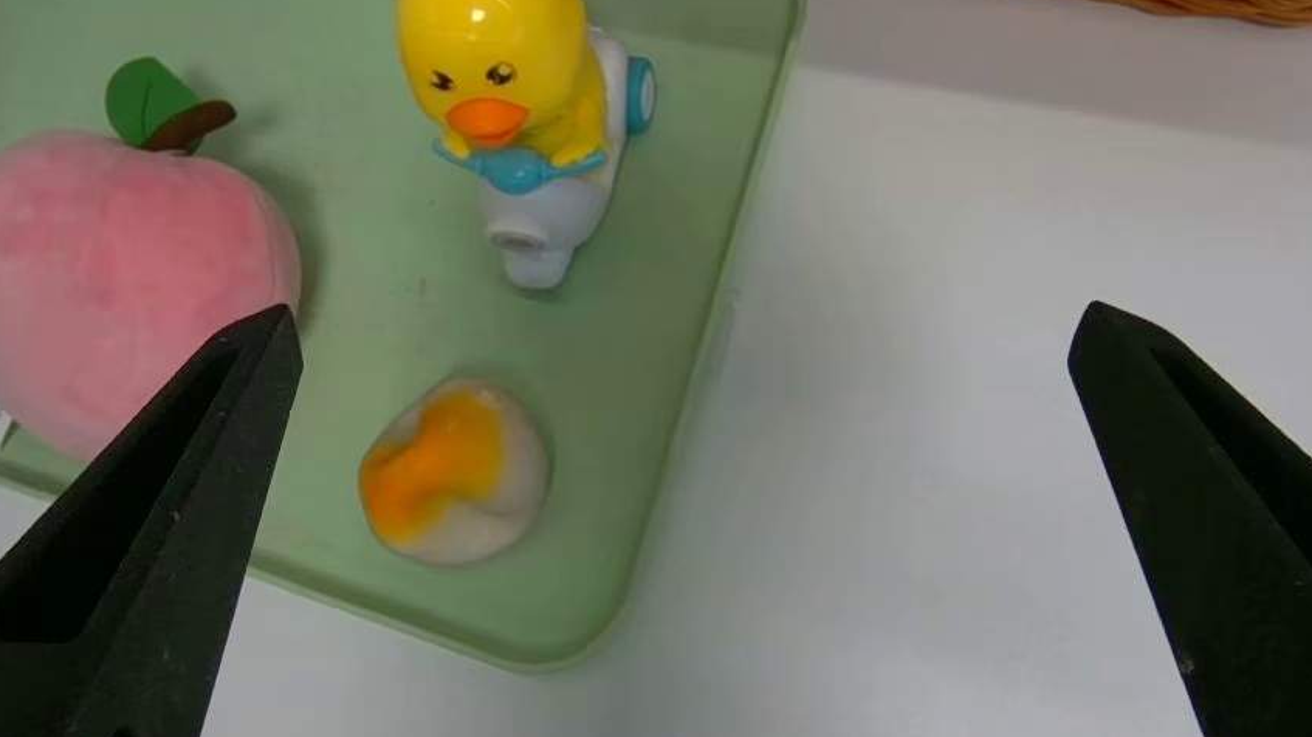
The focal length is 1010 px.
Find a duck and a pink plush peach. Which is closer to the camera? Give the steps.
Duck: at (501, 65), depth ≈ 26.1 cm
Pink plush peach: at (115, 246), depth ≈ 30.1 cm
Depths: 26.1 < 30.1
Answer: duck
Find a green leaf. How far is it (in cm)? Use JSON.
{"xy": [149, 96], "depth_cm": 35.5}
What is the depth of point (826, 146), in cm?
35.1
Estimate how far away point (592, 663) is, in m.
0.327
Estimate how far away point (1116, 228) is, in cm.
32.4
